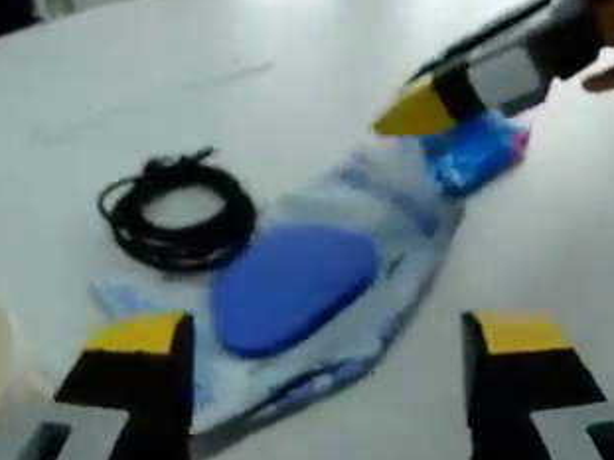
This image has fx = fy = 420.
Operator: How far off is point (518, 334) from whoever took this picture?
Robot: 3.8 inches.
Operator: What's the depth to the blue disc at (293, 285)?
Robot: 9.5 inches.
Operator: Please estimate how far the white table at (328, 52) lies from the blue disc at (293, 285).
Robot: 15.5 inches.
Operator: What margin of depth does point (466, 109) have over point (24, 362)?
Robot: 2.6 inches.
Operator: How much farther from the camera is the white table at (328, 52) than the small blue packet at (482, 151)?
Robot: 7.9 inches.
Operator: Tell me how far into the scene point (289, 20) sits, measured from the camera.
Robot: 25.2 inches.
